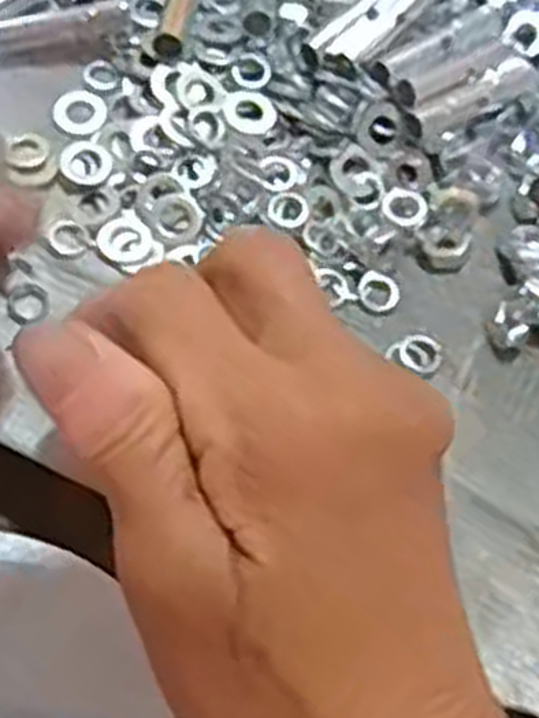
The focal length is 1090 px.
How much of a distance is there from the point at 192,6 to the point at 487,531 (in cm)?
17.7

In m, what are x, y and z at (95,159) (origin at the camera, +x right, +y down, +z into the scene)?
(-0.052, -0.059, 0.318)

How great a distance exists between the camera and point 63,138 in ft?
1.054

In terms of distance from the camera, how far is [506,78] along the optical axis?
34.1cm

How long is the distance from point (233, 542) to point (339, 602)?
0.072ft

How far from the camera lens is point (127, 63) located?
0.332m

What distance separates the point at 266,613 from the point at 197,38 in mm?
198

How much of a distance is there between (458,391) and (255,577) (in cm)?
12.6

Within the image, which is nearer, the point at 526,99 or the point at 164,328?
the point at 164,328

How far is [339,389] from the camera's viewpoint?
0.208 meters

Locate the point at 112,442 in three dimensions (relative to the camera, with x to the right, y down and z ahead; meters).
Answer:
(-0.029, 0.016, 0.201)

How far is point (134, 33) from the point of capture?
13.07 inches

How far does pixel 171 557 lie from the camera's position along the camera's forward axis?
0.197m

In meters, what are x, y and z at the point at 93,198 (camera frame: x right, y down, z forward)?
(-0.051, -0.046, 0.314)

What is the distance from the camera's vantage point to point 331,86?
0.334 metres

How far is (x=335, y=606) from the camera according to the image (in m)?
0.198

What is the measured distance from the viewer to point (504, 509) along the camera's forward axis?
297 millimetres

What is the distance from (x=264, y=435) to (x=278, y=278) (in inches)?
1.79

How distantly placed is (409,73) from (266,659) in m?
0.196
